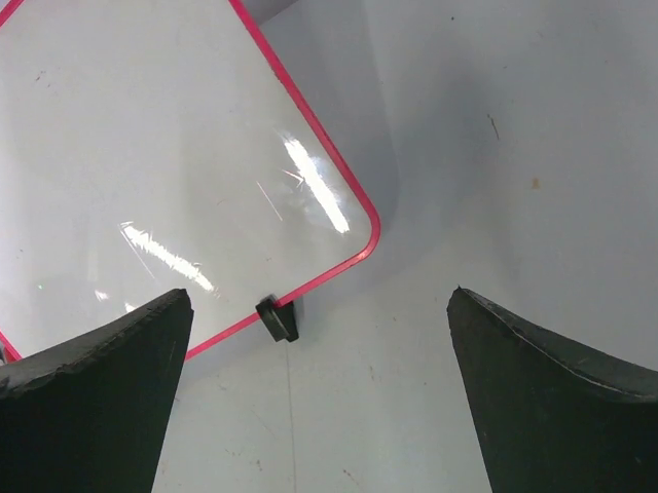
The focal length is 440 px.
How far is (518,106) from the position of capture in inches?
12.30

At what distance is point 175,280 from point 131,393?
0.804 ft

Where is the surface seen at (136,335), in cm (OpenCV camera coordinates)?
(-4.6, 2.1, 10.4)

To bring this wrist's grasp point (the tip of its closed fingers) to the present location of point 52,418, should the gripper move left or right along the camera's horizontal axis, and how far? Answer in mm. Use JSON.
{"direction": "left", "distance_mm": 43}

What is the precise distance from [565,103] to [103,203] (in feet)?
1.094

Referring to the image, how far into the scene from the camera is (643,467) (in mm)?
62

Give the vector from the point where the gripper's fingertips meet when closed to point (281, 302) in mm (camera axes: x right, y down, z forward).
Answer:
(-32, 23, 174)

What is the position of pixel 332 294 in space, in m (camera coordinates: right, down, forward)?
(0.002, 0.036, 0.332)

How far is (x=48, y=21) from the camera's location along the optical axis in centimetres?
29.0

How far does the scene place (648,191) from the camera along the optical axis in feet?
0.807

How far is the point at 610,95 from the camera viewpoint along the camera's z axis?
0.920 ft

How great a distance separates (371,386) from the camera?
0.940 ft

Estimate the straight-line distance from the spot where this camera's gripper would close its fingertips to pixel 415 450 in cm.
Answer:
15.6

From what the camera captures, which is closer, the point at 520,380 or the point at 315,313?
the point at 520,380

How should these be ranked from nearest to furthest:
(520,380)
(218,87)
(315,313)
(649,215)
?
(520,380), (649,215), (218,87), (315,313)

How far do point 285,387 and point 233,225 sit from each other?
12.3cm

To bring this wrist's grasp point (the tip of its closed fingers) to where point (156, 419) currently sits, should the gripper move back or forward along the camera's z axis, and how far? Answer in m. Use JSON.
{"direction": "back", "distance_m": 0.032}

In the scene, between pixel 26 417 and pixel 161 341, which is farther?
pixel 161 341

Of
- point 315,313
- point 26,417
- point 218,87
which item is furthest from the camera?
point 315,313

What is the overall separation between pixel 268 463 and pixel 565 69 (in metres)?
0.340

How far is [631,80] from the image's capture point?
0.277 metres

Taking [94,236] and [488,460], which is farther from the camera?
[94,236]

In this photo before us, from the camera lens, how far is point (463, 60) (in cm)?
35.8

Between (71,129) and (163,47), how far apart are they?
3.73 inches

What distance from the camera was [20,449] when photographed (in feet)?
0.209

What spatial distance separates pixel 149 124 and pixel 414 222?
7.76 inches

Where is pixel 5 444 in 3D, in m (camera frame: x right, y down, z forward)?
(-0.046, 0.028, 0.061)
